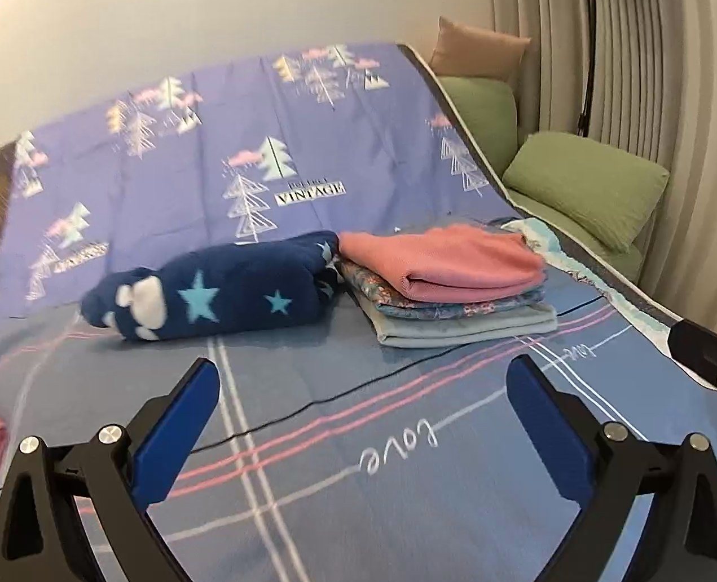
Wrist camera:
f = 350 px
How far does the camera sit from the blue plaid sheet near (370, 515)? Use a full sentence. As far as I can tell, the blue plaid sheet near (370, 515) is 20.5 centimetres from the camera.
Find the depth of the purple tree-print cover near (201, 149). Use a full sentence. The purple tree-print cover near (201, 149) sits 79.9 centimetres from the camera.
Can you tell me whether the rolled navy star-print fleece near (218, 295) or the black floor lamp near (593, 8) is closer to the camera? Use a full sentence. Of the rolled navy star-print fleece near (218, 295) and the black floor lamp near (593, 8), the lower depth value goes to the rolled navy star-print fleece.
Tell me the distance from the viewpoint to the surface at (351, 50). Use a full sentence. Seen from the camera, the surface at (351, 50) lies at a depth of 100.4 centimetres.
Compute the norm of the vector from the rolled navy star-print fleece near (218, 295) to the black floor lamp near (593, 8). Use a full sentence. As the crow flies, the rolled navy star-print fleece near (218, 295) to the black floor lamp near (593, 8) is 138.0 centimetres.
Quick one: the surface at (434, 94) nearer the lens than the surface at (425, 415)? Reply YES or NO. NO
